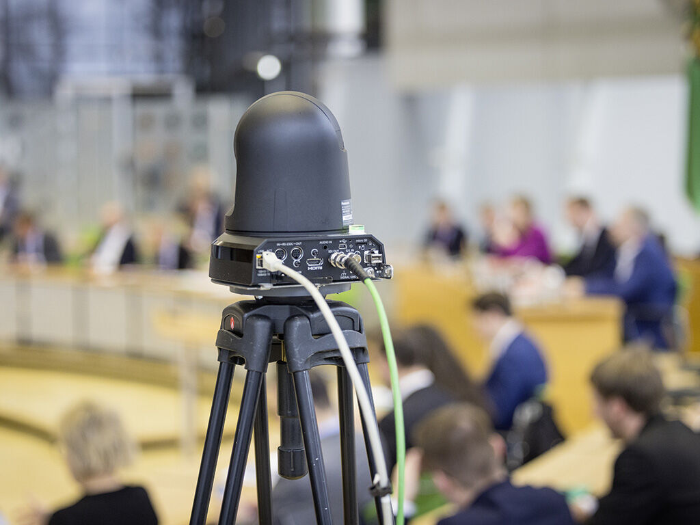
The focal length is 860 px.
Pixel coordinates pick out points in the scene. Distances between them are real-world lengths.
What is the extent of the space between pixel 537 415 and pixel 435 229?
6.72 meters

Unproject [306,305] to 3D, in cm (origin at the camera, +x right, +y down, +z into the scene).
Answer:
(-6, 6, 117)

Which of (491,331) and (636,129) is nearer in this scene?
(491,331)

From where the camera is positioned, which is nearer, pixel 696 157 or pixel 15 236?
pixel 696 157

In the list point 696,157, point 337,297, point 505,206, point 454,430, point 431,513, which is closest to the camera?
point 454,430

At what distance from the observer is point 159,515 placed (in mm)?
2990

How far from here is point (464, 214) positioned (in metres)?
12.9

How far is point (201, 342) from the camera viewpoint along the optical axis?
5906 millimetres

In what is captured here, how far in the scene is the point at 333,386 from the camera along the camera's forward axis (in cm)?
575

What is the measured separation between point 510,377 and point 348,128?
8933mm

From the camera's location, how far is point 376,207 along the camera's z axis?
13000mm

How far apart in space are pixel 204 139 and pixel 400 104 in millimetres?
3006

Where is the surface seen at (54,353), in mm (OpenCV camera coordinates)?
(-2914, 900, 8469)

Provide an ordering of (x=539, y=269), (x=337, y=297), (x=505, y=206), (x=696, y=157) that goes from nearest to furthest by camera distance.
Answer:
(x=696, y=157) < (x=337, y=297) < (x=539, y=269) < (x=505, y=206)

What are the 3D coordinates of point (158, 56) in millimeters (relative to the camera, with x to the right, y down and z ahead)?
(-2954, -3175, 13234)

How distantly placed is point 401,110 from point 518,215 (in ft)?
15.6

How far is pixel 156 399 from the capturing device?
7418 millimetres

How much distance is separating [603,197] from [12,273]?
7.44 m

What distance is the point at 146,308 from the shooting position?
7727 millimetres

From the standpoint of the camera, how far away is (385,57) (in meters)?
12.9

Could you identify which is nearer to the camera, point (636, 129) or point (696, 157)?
point (696, 157)

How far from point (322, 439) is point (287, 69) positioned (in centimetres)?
1035

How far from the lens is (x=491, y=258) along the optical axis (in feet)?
30.5
